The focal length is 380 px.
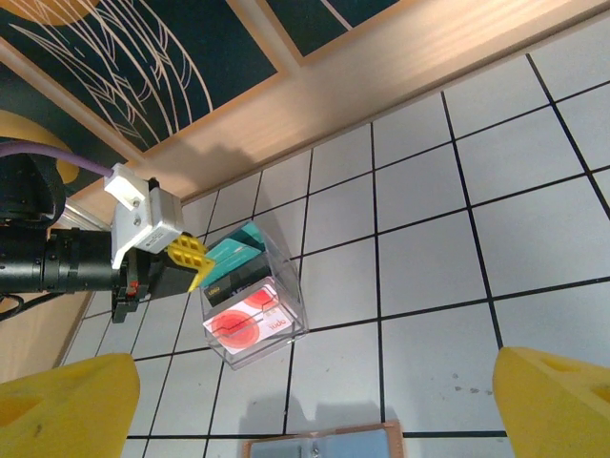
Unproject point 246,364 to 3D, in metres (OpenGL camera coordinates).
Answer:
(-0.066, -0.147, -0.422)

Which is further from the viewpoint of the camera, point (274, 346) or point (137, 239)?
point (274, 346)

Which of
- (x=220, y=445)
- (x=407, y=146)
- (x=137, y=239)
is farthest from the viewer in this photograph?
(x=407, y=146)

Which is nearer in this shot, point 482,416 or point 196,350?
point 482,416

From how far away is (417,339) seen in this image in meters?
0.328

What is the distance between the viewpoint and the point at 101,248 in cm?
32.6

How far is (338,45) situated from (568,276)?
382mm

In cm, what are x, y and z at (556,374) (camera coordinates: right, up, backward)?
(5.0, -2.8, -7.4)

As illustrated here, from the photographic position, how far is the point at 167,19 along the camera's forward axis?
48.8 centimetres

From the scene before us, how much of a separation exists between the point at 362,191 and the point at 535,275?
0.720ft

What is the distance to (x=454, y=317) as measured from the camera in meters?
0.321

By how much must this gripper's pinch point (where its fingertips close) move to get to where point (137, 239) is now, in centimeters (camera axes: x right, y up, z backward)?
(-13.6, 2.9, -20.8)

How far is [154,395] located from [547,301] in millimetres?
453

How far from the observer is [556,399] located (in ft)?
0.233

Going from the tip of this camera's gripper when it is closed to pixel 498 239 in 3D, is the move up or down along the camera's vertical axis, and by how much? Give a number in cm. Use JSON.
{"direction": "up", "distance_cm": 2.9}

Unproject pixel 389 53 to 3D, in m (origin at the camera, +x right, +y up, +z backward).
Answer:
(0.112, 0.236, -0.495)

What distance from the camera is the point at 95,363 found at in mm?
83

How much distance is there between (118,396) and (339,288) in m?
0.332

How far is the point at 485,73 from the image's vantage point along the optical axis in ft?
1.502

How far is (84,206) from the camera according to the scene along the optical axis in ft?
2.684

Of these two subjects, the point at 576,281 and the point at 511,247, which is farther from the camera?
the point at 511,247

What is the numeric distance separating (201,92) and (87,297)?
47.8 centimetres

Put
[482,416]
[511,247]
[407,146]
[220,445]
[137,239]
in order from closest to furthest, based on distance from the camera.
[482,416] → [137,239] → [511,247] → [220,445] → [407,146]

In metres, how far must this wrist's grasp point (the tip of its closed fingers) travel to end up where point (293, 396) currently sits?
0.302

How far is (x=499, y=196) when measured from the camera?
0.359 meters

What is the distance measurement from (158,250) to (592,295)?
340mm

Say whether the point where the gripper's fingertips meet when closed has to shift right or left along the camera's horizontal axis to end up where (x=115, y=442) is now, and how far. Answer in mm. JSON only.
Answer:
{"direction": "left", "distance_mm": 45}
